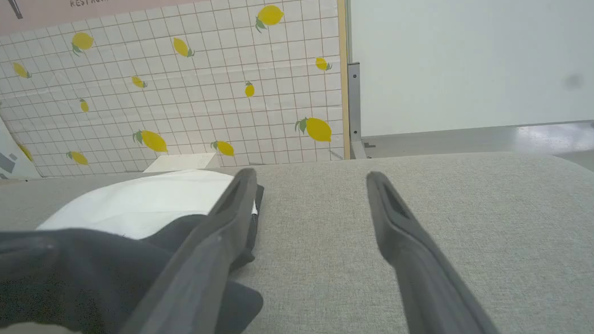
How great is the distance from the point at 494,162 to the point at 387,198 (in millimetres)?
356

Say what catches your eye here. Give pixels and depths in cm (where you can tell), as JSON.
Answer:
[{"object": "garment", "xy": [148, 204]}, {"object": "tiled lemon-print screen", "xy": [193, 90], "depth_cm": 82.5}]

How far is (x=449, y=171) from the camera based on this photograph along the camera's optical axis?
0.359 metres

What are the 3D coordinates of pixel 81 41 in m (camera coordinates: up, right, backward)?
(0.364, -0.628, -0.776)

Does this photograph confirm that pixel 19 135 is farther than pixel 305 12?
Yes

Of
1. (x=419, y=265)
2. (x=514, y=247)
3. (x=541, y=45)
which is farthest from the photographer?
(x=541, y=45)

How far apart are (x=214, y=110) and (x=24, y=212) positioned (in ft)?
1.777

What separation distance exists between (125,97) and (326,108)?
62.7cm

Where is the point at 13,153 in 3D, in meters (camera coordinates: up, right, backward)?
(0.050, -1.065, -1.012)

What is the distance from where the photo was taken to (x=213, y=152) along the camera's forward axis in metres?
0.935

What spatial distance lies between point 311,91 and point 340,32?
173 millimetres

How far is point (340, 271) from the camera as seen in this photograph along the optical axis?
24.4 centimetres

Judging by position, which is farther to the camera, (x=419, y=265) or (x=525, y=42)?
(x=525, y=42)

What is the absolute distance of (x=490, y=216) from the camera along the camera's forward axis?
11.25 inches

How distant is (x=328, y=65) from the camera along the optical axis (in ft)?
2.446

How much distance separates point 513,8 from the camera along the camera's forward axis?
773mm

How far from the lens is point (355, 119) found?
969 millimetres

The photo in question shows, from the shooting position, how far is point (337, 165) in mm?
394
